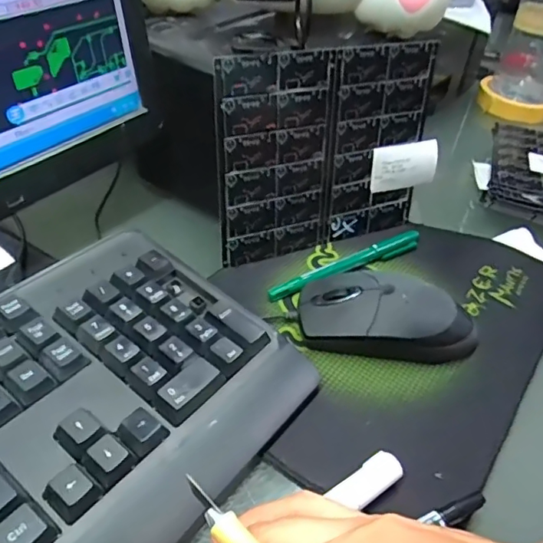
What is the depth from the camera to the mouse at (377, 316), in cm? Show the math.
Edges: (297, 306), (476, 327)
Physical size parallel to the image plane ≈ 11.1 cm
Size in pixels = √((476 - 297)² + (327 - 306)²) = 180 px
Focal length ≈ 530 px
Depth = focal length × physical size / size in pixels = 530 × 11.1 / 180 = 32.7 cm
